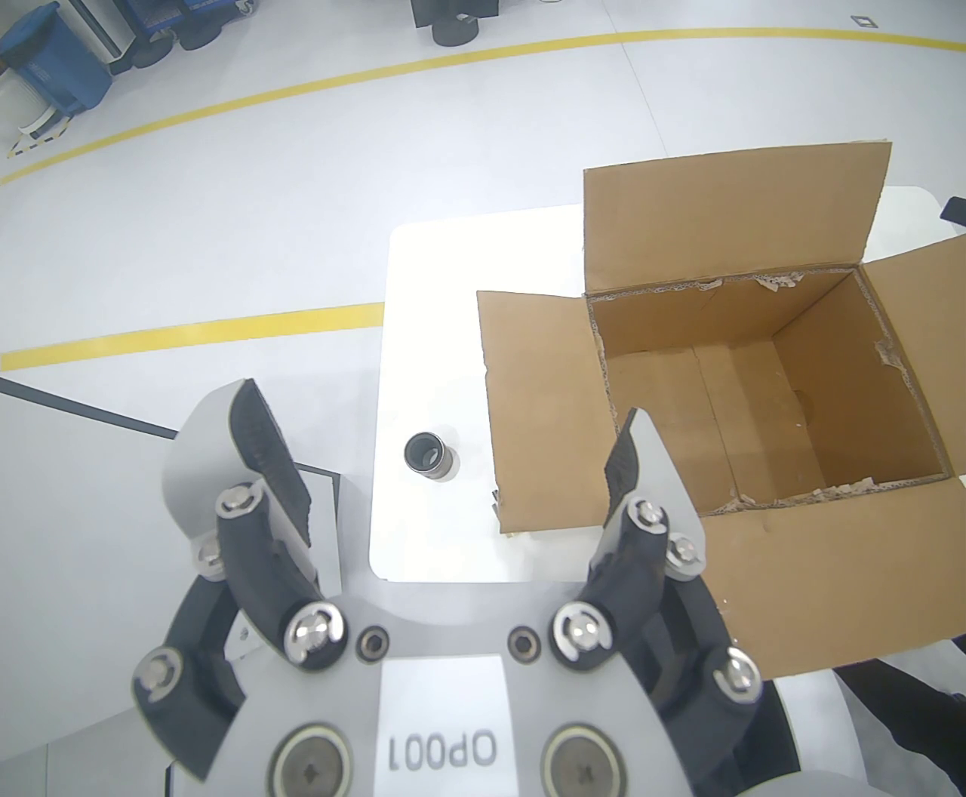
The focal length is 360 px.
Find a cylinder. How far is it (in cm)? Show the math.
Pixel: (429, 456)
Edge pixels: (415, 471), (443, 441)
Span in the image = √((443 - 415)² + (471 - 441)²) = 41 px
True span ≈ 4.9 cm
Depth = focal length · true span / span in the image = 360 · 4.9 / 41 = 43.0 cm
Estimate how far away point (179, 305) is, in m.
1.438
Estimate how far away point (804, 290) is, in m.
0.395
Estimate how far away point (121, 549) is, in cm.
41.9
